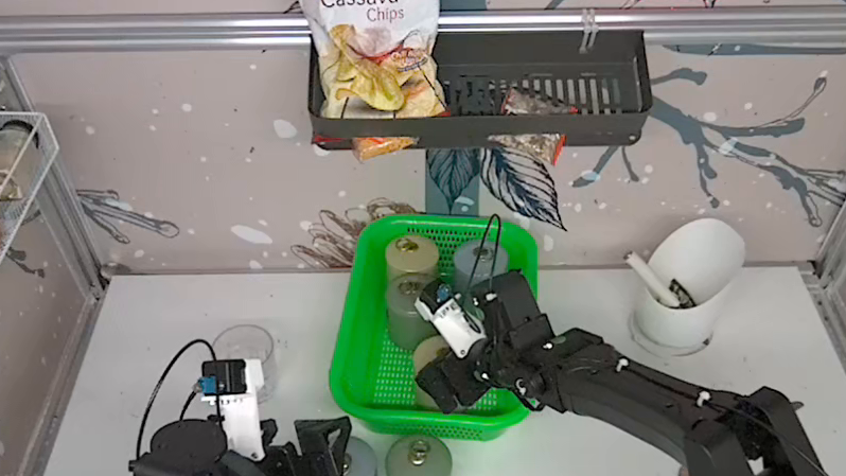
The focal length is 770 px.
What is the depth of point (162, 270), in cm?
125.6
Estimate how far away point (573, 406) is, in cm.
73.7
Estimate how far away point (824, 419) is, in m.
1.05
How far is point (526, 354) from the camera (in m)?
0.78
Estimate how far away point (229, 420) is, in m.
0.68
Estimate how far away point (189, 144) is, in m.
1.11
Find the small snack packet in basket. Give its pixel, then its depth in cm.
(516, 100), 93.3 cm
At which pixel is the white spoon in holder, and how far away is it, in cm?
(632, 258), 103.8 cm
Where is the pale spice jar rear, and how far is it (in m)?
(3, 160), 0.864 m
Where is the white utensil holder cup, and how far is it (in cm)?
(699, 260), 106.9 cm
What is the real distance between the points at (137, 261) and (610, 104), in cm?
77.7
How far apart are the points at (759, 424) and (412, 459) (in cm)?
42.7
